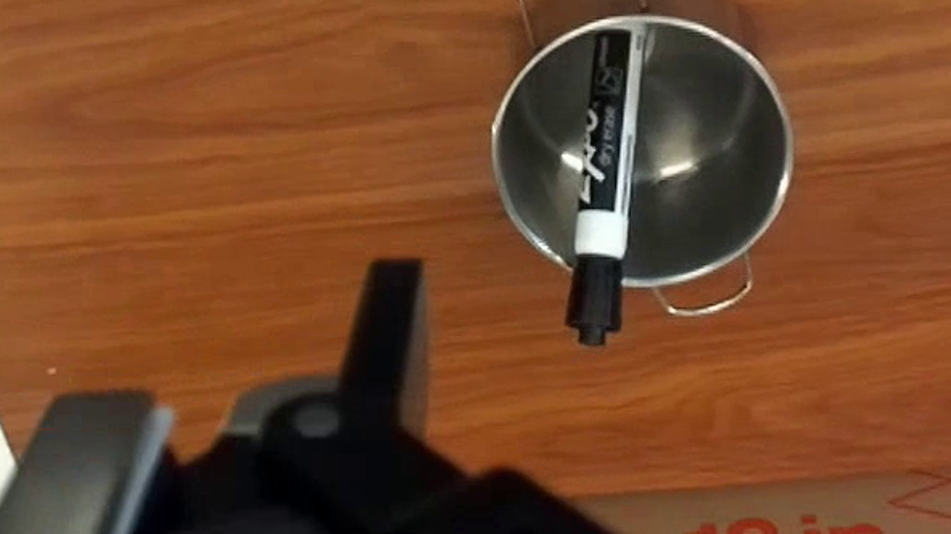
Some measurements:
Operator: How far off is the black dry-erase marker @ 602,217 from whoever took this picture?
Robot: about 38.0 cm
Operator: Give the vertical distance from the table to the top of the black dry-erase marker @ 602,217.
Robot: about 9.9 cm
